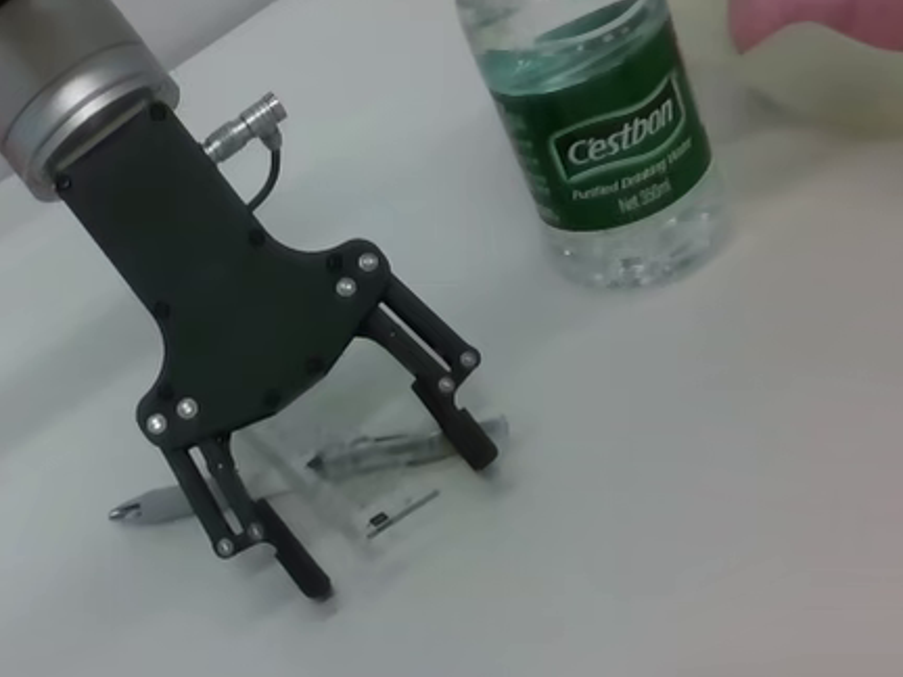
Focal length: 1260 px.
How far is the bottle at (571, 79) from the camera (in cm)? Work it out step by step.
Real span ≈ 5.7 cm
Edges: (494, 102), (678, 49)
Span in pixels = √((678 - 494)² + (102 - 49)²) = 191 px
Distance from the camera = focal length × real span / span in pixels = 1260 × 5.7 / 191 = 37.6 cm
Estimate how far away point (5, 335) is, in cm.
63.5
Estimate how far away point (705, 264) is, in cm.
42.6
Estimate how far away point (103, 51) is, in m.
0.341
